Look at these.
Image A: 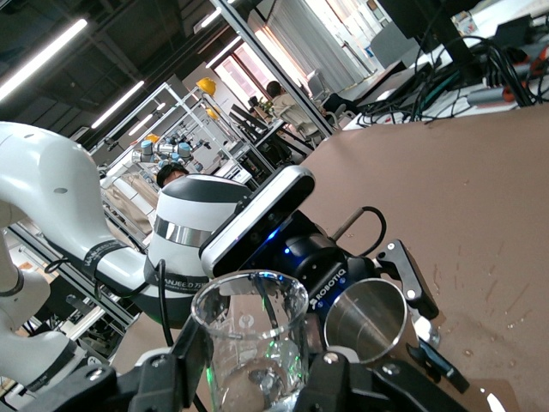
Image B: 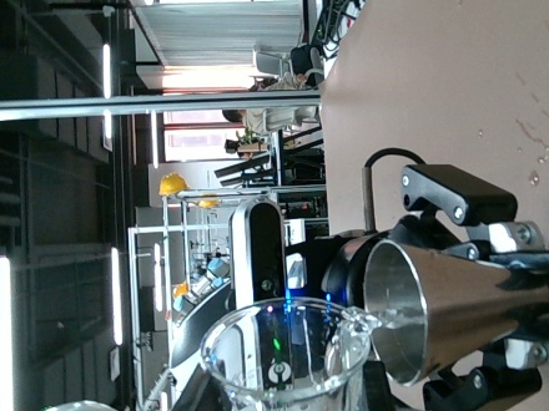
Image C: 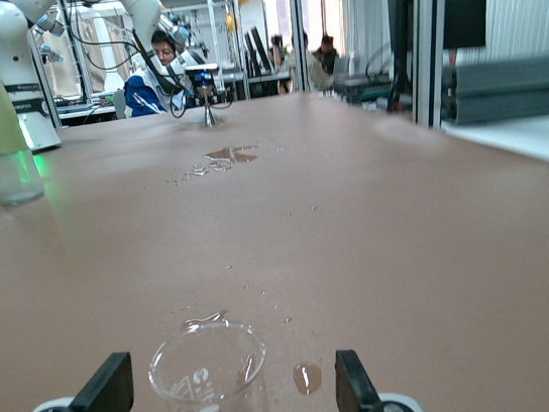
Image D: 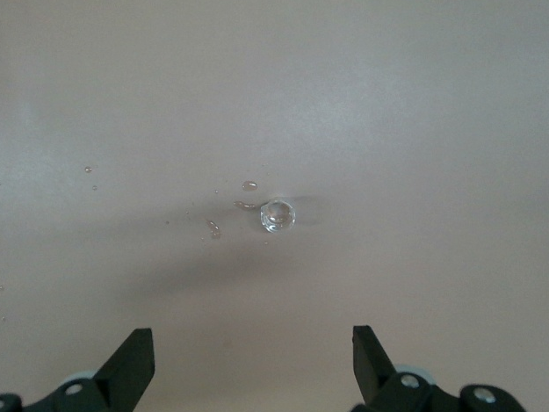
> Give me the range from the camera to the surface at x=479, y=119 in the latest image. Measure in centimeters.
The camera is 53.6 cm from the surface at x=479, y=119 in the latest image.
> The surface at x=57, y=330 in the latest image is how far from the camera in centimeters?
Estimated at 60.0 cm.
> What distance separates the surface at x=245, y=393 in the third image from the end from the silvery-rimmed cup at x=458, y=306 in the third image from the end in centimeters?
7.0 cm or so.
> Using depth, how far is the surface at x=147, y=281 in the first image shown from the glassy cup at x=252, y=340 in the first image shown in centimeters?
They're about 26.9 cm apart.
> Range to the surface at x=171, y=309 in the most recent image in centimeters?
59.0 cm.
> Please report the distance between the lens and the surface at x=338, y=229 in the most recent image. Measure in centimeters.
56.6 cm or so.
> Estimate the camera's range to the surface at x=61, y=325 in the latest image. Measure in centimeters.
Roughly 59.8 cm.
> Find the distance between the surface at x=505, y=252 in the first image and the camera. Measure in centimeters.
Estimated at 35.9 cm.
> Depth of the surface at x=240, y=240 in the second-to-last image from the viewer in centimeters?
Looks like 41.3 cm.
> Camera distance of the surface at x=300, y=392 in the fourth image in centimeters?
The depth is 61.2 cm.
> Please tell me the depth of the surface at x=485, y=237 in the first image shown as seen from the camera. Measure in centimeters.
Around 39.3 cm.
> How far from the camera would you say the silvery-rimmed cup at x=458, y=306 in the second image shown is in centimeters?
Approximately 14.7 cm.
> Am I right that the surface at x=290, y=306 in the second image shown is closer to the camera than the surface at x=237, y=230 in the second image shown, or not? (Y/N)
Y
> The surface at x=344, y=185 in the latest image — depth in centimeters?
Approximately 55.5 cm.
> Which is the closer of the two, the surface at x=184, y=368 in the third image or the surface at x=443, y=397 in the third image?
The surface at x=443, y=397 in the third image is closer.
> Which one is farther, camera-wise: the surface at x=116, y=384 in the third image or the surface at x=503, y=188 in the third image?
That's the surface at x=503, y=188 in the third image.
